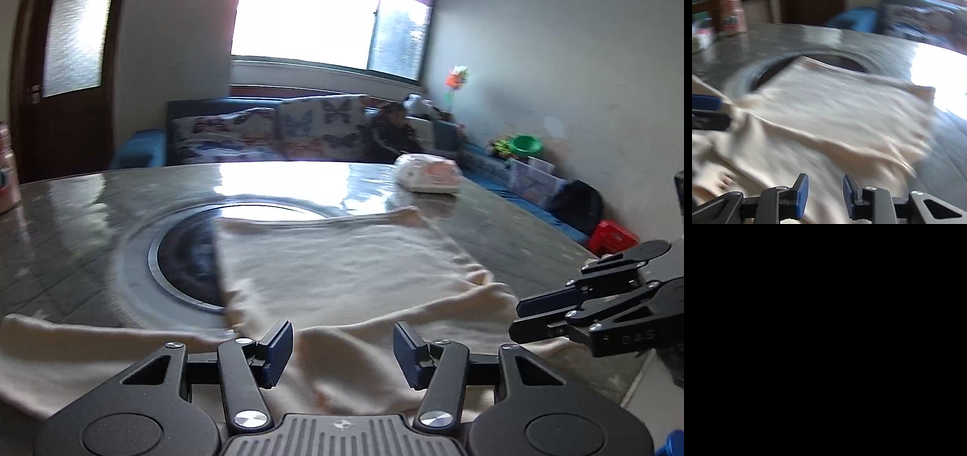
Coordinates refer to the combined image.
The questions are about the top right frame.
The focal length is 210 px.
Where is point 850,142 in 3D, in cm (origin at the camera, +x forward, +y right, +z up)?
(25.9, 2.6, -3.7)

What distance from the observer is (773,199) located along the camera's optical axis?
0.084 m

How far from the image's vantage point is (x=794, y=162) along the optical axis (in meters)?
0.231

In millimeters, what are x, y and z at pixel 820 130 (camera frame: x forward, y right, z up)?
(277, -11, -25)

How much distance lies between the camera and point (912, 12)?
1.583m

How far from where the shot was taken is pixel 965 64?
0.494 m

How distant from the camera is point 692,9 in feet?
6.894

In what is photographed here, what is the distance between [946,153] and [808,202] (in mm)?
186

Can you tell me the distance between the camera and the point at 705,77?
439 millimetres

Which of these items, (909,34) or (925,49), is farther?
(909,34)

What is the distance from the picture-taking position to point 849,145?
237 mm

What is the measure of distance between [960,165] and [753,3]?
269.5 cm

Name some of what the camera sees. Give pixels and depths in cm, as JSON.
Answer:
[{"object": "small box", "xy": [696, 42], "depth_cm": 58.6}, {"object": "pink container", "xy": [733, 15], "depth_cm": 67.7}]

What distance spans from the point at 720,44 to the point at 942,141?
2.362 feet

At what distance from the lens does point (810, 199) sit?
19.4cm

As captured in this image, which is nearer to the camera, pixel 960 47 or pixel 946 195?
pixel 946 195

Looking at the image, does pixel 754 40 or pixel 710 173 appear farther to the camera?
pixel 754 40

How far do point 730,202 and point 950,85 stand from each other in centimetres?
44.2
